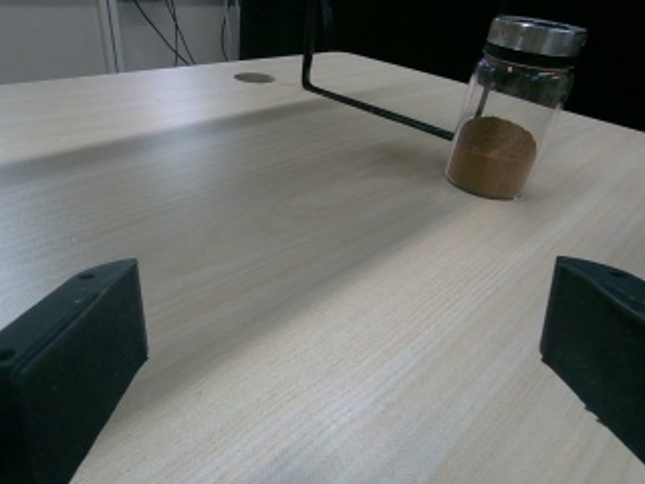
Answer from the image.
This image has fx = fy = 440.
How far off is the surface at (166, 154) from whoever took this picture? Report lengths in centimeters. A rough figure will do.
31 cm.
Find the depth of the surface at (142, 232). Report lengths in centimeters. A rough figure will do.
22 cm.
I want to know how far the surface at (188, 162) is from the camera. Report lengths in centimeters. A rough figure will do.
30 cm.
